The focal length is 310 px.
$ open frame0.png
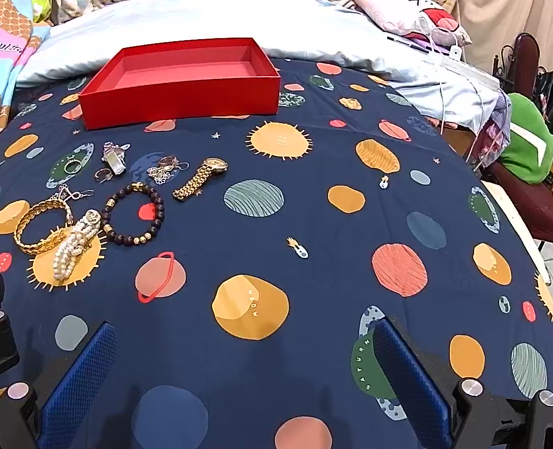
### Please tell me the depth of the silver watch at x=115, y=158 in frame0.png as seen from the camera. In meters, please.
0.266 m

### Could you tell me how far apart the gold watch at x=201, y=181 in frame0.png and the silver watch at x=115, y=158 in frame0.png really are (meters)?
0.090 m

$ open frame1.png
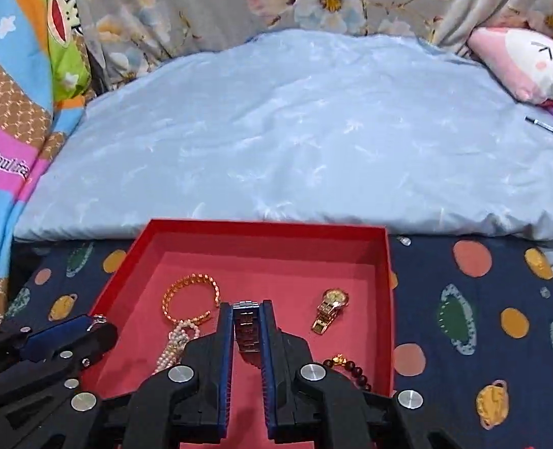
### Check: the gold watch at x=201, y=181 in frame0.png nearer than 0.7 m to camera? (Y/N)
Y

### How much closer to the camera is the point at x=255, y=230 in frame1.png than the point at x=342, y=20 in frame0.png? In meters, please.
0.646 m

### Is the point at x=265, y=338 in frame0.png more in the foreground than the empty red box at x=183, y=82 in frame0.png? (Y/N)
Y

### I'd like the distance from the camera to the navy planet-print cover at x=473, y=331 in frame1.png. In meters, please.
0.230 m

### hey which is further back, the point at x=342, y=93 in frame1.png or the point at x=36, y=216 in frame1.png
the point at x=342, y=93 in frame1.png

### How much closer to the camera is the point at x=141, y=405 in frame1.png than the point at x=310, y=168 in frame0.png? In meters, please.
0.241 m

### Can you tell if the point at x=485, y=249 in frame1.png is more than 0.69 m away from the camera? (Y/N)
N

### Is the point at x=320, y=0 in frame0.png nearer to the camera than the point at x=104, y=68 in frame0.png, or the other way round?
the point at x=104, y=68 in frame0.png

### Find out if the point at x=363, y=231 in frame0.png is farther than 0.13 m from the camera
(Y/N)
Y

